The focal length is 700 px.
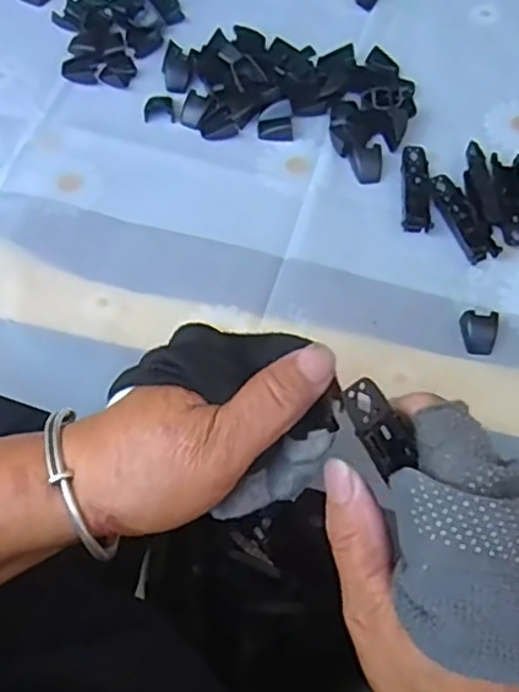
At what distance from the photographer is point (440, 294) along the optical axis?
400 mm

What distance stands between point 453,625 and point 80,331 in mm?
255

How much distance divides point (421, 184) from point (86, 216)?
0.666ft

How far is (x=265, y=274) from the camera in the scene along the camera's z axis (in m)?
0.404

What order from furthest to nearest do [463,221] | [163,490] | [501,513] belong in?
[463,221], [163,490], [501,513]

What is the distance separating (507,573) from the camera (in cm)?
21.2

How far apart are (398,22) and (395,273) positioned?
20.9cm

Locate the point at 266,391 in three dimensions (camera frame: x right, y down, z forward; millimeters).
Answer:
(2, 16, 250)

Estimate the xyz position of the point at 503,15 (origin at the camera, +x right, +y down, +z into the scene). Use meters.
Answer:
(0.172, -0.233, 0.509)

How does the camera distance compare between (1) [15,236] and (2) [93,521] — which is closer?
(2) [93,521]

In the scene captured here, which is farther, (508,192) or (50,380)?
(508,192)

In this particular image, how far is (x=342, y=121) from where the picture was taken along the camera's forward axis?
0.450 meters

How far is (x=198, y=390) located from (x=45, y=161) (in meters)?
0.253

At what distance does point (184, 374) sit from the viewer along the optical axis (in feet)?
0.830

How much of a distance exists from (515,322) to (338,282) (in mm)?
100

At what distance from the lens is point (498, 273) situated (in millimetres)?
405

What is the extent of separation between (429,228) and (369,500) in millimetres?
222

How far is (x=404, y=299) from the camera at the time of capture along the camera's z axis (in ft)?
1.298

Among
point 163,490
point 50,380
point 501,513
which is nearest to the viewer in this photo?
point 501,513

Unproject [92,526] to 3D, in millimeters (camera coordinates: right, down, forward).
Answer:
(-61, 65, 249)

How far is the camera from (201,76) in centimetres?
46.7

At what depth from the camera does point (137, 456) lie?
0.243m

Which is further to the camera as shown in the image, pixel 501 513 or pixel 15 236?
pixel 15 236
